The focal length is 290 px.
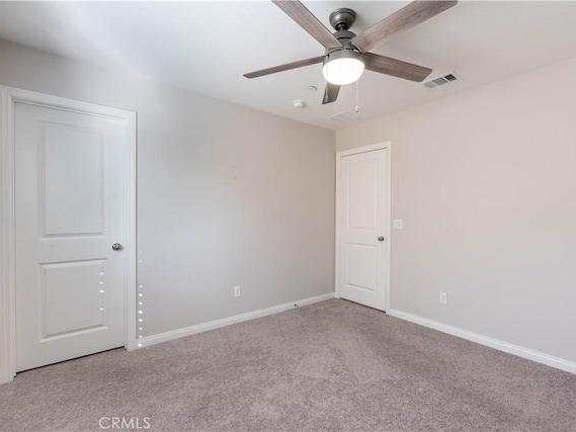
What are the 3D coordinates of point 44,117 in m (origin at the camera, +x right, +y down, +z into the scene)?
(-1.88, -0.76, 2.32)

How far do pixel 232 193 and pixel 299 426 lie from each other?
7.36 ft

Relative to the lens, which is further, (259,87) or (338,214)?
(338,214)

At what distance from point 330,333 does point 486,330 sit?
4.79ft

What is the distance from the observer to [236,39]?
2054mm

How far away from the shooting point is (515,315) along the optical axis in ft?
8.01

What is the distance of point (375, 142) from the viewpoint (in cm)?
364

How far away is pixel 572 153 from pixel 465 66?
3.52ft

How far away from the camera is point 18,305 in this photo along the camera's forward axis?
2241 mm

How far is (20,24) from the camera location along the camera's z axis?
1.98m

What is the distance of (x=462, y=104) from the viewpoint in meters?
2.80

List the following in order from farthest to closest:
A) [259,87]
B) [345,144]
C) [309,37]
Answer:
[345,144] > [259,87] > [309,37]

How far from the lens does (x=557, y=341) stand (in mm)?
2213

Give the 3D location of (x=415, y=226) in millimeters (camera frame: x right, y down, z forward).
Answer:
(1454, 115, 3213)

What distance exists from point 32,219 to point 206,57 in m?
1.81

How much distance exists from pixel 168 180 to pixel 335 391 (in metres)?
2.29

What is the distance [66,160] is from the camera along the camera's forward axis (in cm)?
240

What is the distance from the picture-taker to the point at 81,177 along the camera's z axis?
2454 mm

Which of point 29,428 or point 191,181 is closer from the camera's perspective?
point 29,428

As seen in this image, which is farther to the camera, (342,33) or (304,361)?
(304,361)

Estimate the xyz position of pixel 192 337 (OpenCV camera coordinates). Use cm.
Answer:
(-92, 119, 288)

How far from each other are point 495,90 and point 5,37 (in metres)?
3.90

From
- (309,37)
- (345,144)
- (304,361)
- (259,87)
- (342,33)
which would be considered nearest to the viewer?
(342,33)
